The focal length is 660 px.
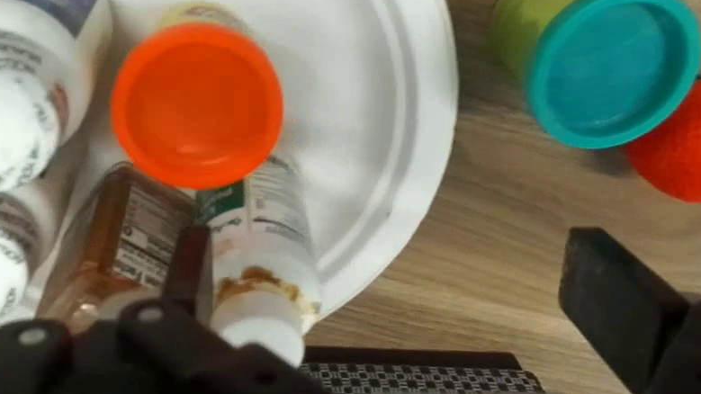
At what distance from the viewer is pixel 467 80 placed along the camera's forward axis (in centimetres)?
26.0

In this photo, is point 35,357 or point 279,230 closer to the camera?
point 35,357

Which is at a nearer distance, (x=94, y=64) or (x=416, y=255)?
(x=94, y=64)

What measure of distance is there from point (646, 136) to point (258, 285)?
158 millimetres

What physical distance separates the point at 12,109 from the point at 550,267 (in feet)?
0.810

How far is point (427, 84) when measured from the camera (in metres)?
0.237

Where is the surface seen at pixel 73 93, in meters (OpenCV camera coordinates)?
(-0.072, -0.027, 0.162)

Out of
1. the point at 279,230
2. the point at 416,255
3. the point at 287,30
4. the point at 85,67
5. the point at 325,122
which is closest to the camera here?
the point at 85,67

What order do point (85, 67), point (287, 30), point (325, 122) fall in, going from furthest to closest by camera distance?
point (325, 122) > point (287, 30) > point (85, 67)

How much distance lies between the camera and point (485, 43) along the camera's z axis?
9.99 inches

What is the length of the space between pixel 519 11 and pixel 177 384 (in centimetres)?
17.9

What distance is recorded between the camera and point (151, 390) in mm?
109

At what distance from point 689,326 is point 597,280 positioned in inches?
1.29

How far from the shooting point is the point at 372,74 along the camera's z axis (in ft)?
0.801

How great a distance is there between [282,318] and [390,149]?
9.4 centimetres

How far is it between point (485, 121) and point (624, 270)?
13.6cm

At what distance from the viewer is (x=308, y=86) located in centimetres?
24.7

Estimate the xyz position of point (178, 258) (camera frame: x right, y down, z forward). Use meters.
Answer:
(-0.036, 0.013, 0.135)

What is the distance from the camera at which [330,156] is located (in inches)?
10.38

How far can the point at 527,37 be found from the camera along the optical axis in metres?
0.214

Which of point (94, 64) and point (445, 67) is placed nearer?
point (94, 64)

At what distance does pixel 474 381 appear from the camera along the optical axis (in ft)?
1.039

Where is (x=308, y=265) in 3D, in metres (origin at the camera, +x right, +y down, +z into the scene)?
(-0.013, 0.021, 0.202)
